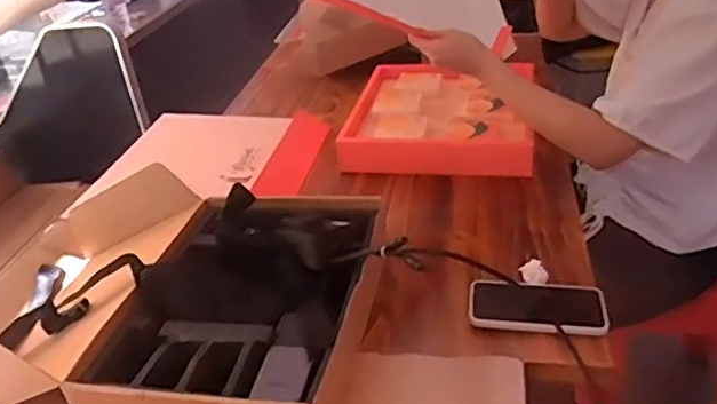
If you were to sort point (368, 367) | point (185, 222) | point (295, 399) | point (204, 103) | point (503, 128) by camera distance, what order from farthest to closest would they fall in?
point (204, 103)
point (503, 128)
point (185, 222)
point (368, 367)
point (295, 399)

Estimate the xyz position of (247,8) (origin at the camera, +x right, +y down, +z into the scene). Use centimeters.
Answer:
(-38.9, -68.1, 235.4)

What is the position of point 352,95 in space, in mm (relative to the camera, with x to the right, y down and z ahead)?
(-12, -233, 1467)

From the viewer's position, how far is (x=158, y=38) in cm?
245.8

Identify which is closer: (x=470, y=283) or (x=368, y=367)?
(x=368, y=367)

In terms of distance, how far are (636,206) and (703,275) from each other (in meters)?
0.325

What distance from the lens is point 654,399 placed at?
5.100 feet

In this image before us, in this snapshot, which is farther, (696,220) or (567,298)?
(696,220)

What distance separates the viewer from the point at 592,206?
4.300ft

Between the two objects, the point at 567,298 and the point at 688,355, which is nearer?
the point at 567,298

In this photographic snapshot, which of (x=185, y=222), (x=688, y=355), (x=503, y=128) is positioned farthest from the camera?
(x=688, y=355)

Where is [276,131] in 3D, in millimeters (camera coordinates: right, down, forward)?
(-157, -137, 1295)

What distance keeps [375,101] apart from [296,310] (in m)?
0.631

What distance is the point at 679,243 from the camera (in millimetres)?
1199

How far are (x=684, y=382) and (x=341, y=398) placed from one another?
1.180 m

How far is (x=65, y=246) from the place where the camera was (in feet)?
3.585

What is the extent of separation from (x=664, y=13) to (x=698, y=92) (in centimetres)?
15.1

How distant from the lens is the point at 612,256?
4.621 ft

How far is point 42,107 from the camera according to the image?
185.4cm

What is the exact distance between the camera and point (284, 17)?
233.9cm

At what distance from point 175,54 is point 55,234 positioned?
1.533 metres

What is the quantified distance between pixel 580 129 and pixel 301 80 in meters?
0.728

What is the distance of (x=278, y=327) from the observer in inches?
29.38
